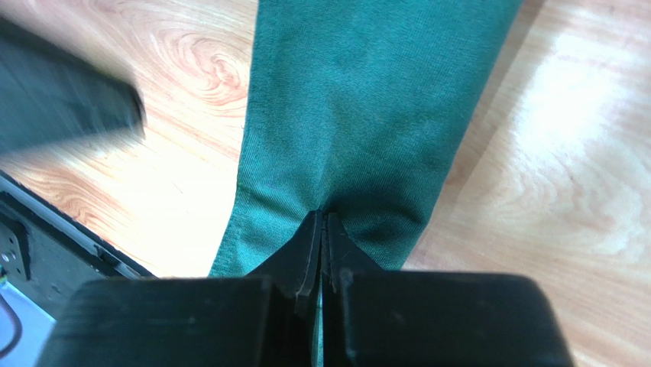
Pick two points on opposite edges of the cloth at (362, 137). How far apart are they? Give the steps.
Real size ≈ 9.1 cm
Edge pixels: (247, 116), (454, 154)
Size in the image = √((454 − 247)² + (154 − 116)²) = 210 px
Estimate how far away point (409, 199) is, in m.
0.13
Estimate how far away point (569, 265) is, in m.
0.12
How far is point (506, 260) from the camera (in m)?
0.13
